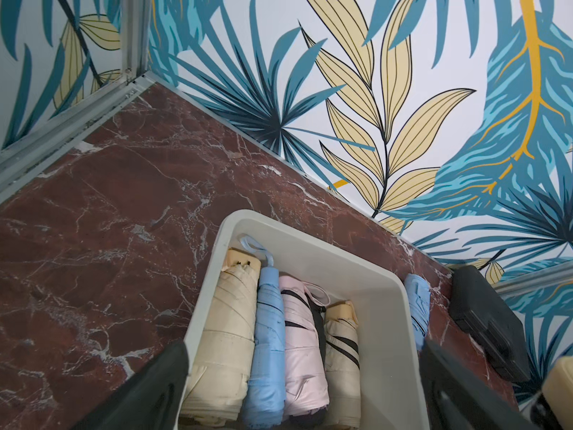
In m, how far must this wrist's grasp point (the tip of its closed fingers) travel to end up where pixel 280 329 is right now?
0.21

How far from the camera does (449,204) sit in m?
0.61

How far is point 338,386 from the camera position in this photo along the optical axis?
13.33 inches

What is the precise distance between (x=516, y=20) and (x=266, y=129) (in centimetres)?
47.2

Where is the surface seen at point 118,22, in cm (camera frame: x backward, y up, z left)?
(-45.9, 32.9, 30.6)

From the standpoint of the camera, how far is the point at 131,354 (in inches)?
11.73

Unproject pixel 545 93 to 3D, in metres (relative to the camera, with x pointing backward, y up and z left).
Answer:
(-0.402, 0.204, -0.466)

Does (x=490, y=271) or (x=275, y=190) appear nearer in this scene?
(x=275, y=190)

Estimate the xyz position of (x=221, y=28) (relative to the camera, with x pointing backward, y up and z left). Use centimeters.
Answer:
(-45.4, 32.4, 11.9)

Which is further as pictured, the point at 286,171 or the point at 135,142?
the point at 286,171

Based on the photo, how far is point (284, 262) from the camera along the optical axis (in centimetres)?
35.8

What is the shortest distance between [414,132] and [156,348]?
1.892 ft

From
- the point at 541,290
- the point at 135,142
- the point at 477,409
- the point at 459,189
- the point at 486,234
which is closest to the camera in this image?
the point at 477,409

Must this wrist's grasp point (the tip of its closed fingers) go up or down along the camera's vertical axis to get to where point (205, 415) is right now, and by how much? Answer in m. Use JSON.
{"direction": "down", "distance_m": 0.119}

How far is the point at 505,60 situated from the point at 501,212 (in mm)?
369

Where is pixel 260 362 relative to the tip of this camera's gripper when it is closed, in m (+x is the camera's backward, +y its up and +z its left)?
(-0.167, -0.099, 0.033)

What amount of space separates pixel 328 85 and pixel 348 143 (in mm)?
131

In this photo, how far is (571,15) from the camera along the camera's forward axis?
13.04 inches

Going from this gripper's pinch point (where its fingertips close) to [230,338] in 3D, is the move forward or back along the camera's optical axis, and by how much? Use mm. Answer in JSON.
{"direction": "forward", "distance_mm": 161}

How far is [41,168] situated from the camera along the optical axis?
34.5cm

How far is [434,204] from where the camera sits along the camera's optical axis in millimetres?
619

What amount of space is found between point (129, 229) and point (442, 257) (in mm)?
843

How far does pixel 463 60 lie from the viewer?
0.40m

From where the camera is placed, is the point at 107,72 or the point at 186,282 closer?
the point at 186,282

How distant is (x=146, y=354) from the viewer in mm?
304

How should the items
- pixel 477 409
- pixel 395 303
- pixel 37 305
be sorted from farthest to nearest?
pixel 395 303 → pixel 37 305 → pixel 477 409

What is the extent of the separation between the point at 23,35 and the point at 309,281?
488mm
